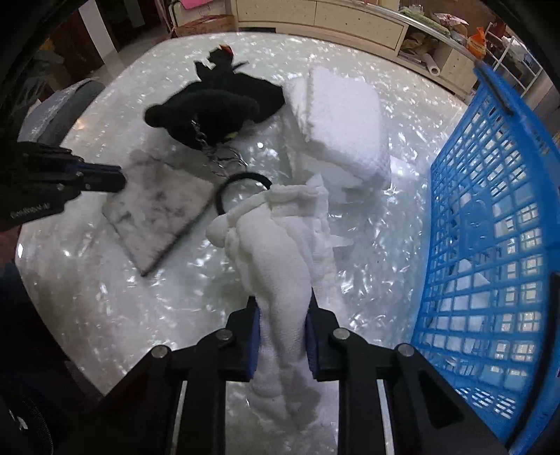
the pearly white table at pixel <104, 315> range from camera - 0.13 meters
the bunched white towel at pixel <280, 252> distance from lens - 0.10 meters
est. distance the folded white towel at pixel <346, 119> to the bunched white towel at pixel <280, 252> - 0.12 meters
the folded white towel at pixel <346, 119> depth estimate - 0.15 meters
the spot at <399, 303>–the pearly white table at pixel <104, 315> distance - 0.24 meters
line length the spot at <321, 214> to the spot at <324, 62> - 0.26 meters
measured distance the spot at <294, 182> to the spot at <352, 72> - 0.21 meters
lens-to-spot at <324, 62> distance - 0.22 meters
